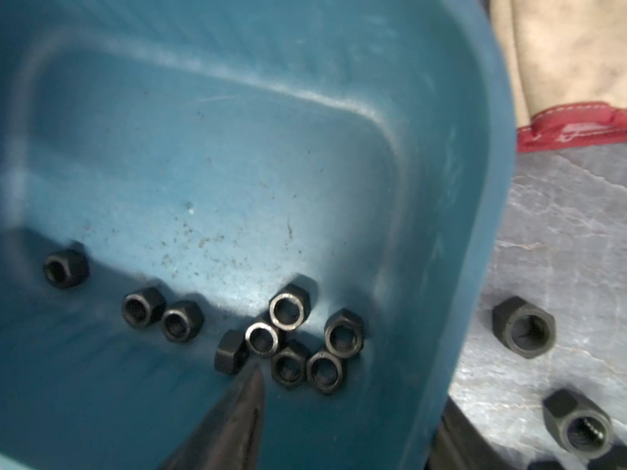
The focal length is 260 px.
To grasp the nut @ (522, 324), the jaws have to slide right.
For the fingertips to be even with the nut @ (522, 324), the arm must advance 1 inch.
